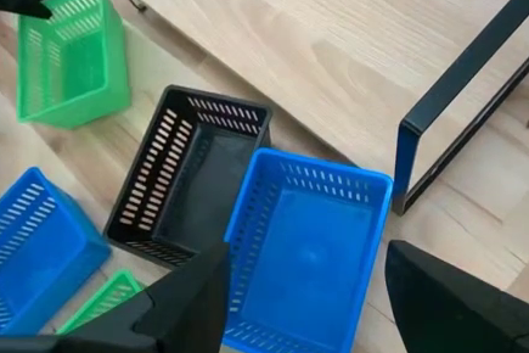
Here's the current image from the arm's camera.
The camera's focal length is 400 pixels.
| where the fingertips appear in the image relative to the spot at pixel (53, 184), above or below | below |
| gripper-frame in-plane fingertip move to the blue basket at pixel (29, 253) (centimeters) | 27.6 to the left, 15.9 down |
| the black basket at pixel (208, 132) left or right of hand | left |
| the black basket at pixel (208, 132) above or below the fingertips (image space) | above |
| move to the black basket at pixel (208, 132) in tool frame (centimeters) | 7.9 to the left, 3.3 down, 31.3 forward |
